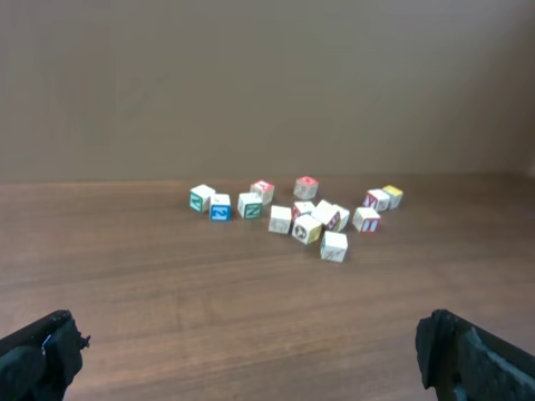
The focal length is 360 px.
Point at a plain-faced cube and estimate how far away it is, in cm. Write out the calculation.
Position in the image: (305, 227)
Endpoints: (296, 221), (317, 237)
Size in the image = √((317 − 296)² + (237 − 221)²) = 26 px
Physical size ≈ 4.0 cm
Depth = focal length × physical size / size in the image = 360 × 4.0 / 26 = 55.4 cm
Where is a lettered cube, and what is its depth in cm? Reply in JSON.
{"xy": [249, 199], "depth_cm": 56.9}
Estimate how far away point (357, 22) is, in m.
0.600
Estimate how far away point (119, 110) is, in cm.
56.3
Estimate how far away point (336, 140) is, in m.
0.718
